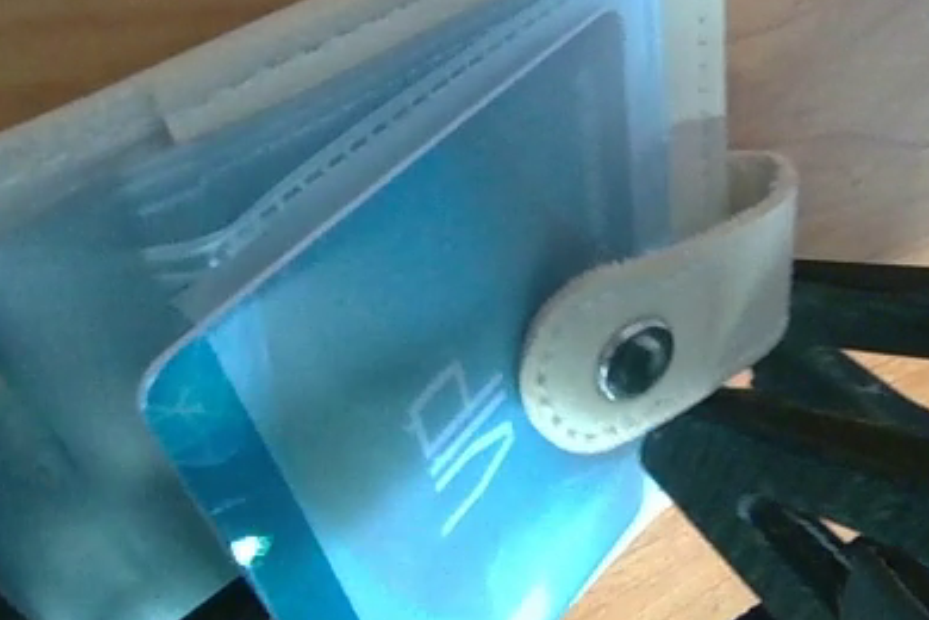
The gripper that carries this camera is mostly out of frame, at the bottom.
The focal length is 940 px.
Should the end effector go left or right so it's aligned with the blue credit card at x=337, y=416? left
